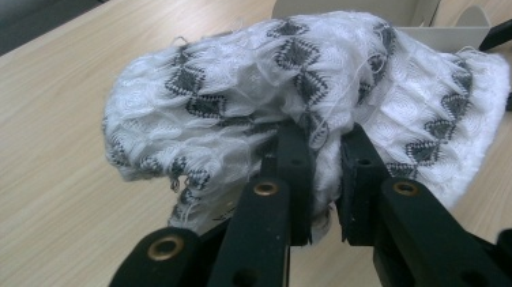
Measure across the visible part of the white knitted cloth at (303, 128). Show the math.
Physical size: about 13.7 cm
Endpoints: (105, 149), (504, 108)
Size in the image = sqrt((504 - 105)^2 + (149 - 108)^2) = 401 px
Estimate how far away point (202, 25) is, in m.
0.38
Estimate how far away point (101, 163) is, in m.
0.28
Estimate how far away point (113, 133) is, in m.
0.09
